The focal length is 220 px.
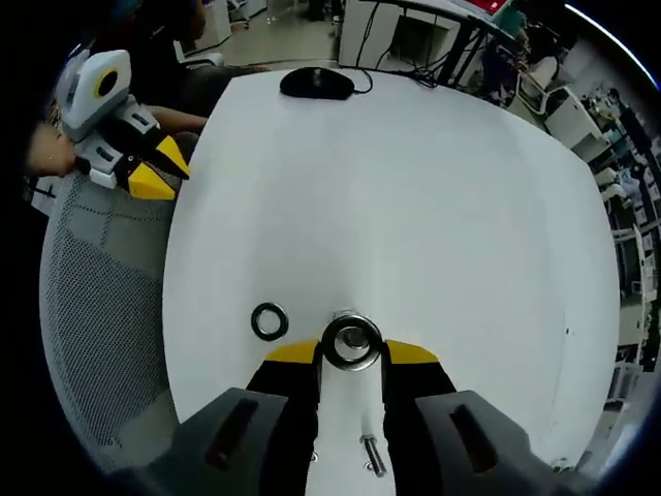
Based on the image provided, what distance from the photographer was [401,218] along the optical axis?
0.718 ft

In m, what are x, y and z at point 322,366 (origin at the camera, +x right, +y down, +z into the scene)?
(-0.018, 0.107, 0.175)

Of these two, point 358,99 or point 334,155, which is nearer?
point 334,155

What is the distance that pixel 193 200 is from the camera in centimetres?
20.7

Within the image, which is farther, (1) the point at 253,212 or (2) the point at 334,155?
(2) the point at 334,155

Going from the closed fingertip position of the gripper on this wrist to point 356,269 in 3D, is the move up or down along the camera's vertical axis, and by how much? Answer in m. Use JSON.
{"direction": "up", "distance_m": 0.035}

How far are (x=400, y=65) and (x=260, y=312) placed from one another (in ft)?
6.508

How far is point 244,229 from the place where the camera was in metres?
0.203

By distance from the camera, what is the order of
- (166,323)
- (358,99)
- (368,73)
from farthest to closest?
(368,73) > (358,99) > (166,323)

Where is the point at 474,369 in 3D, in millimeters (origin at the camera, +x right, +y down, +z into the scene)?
(146, 136, 181)

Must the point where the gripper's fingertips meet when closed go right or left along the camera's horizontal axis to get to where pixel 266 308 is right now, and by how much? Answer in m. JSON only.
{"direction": "left", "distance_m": 0.079}

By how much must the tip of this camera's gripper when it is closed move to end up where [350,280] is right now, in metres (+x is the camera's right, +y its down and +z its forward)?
(-0.004, -0.025, 0.070)

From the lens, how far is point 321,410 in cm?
16.2

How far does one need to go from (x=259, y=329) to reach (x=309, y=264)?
0.252ft

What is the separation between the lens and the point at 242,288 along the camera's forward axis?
18.7 centimetres

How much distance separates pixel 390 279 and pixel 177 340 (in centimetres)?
23.3

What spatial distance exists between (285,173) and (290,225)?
6.3 centimetres

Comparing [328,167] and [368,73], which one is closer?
[328,167]

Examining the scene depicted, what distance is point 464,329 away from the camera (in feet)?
0.633

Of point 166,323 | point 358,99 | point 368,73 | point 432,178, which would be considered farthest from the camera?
point 368,73

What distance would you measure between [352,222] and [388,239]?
1.54 inches

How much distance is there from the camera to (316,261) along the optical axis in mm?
200

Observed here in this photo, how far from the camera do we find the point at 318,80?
0.804ft

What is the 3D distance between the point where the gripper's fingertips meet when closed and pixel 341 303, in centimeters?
6.5

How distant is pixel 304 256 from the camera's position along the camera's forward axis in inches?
7.89

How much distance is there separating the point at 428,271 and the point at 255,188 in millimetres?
199

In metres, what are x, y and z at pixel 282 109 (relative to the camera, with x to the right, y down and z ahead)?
(-0.084, -0.194, 0.253)
